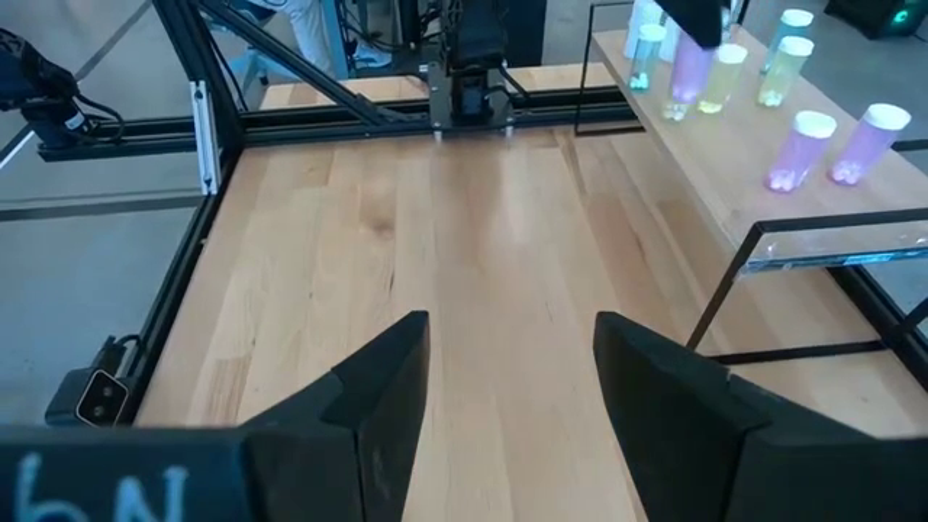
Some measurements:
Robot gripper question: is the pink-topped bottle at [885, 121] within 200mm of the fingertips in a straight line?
no

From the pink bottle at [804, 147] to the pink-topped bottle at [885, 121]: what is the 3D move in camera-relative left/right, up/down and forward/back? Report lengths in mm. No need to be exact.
right by 57mm, up by 18mm and back by 6mm

